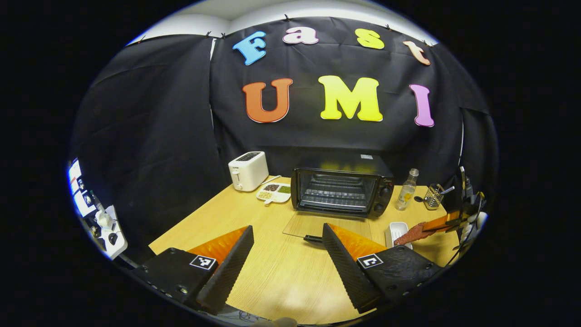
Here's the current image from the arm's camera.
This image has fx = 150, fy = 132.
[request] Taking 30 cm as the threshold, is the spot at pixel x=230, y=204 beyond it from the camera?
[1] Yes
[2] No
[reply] 1
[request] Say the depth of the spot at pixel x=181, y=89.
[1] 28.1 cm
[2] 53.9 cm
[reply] 2
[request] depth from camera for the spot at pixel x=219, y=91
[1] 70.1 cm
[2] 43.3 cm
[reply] 1
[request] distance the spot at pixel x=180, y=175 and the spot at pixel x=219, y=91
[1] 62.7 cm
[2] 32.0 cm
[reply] 1
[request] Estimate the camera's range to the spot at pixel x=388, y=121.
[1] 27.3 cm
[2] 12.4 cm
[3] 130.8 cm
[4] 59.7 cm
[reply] 4
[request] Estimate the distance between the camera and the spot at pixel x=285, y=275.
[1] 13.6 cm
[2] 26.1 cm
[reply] 2
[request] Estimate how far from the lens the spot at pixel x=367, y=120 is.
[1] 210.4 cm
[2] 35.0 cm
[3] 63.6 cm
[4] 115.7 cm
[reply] 3
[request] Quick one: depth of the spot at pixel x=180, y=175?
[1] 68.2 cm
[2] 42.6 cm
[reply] 1
